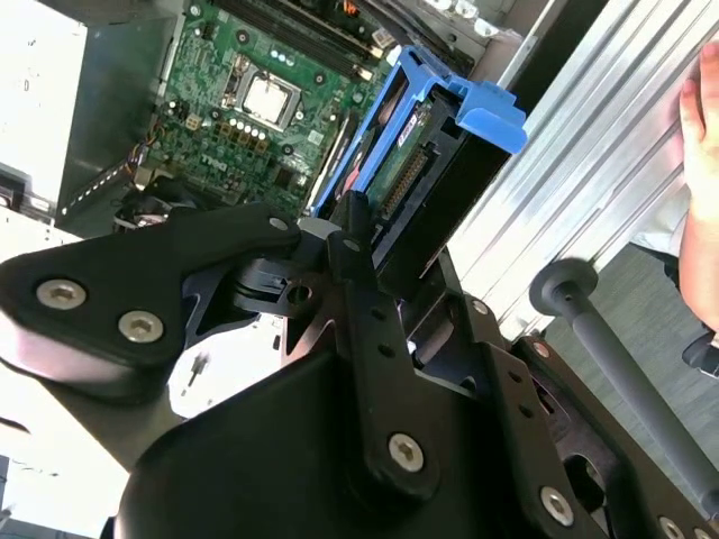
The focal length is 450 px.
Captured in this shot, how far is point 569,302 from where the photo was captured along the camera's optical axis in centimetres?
50.5

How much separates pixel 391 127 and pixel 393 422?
110 millimetres

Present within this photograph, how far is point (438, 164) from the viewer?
12.5cm

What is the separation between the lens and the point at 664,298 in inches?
63.46

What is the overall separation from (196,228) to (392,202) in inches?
2.48

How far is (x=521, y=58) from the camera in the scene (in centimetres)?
25.8

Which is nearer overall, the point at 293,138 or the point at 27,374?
the point at 27,374

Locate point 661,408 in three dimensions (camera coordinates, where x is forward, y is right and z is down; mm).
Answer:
(436, 300, 140)

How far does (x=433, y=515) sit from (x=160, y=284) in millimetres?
58

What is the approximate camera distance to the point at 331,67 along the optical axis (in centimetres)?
39.5

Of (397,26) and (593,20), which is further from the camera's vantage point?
(397,26)

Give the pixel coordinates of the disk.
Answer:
(434, 145)

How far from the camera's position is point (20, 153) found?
0.985ft

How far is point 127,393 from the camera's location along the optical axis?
6.6 centimetres

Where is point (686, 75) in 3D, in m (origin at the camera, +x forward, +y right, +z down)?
(0.417, 0.312, -0.182)

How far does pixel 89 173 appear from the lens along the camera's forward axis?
1.153 ft

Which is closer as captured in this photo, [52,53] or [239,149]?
[52,53]

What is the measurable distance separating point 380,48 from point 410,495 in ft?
1.25
